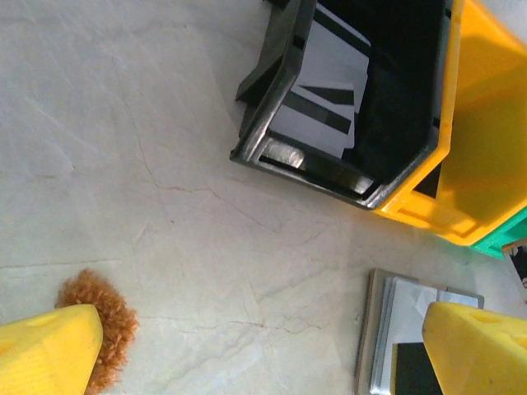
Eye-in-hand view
Query: Is the striped card near (326, 62) to the right or left of the gripper in the image?
Result: Right.
Query: From the gripper's fingertips, is the black bin near (270, 103) at most 6 cm away in a straight line?
Result: No.
Query: Look at the striped card near (326, 62). Is the black bin near (270, 103) closer to the camera than that, or farther?
Result: Closer.
